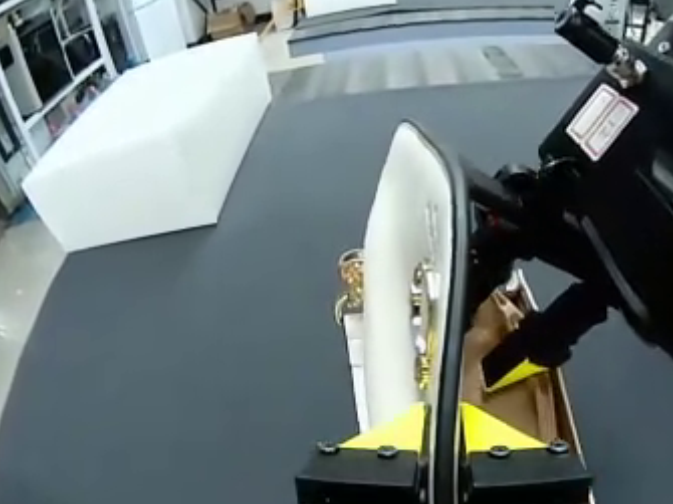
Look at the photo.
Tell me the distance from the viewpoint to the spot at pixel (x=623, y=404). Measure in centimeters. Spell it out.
twenty-seven centimetres
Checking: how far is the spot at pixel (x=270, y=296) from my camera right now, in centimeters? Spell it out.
forty-four centimetres
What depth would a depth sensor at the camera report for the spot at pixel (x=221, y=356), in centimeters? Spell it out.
forty centimetres
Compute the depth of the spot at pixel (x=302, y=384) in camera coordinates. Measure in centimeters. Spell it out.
thirty-six centimetres
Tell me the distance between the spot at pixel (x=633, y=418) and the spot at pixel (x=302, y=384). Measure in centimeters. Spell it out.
twenty-eight centimetres
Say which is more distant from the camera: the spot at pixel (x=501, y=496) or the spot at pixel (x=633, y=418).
the spot at pixel (x=633, y=418)
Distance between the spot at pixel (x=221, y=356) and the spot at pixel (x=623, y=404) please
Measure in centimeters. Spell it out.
thirty-seven centimetres
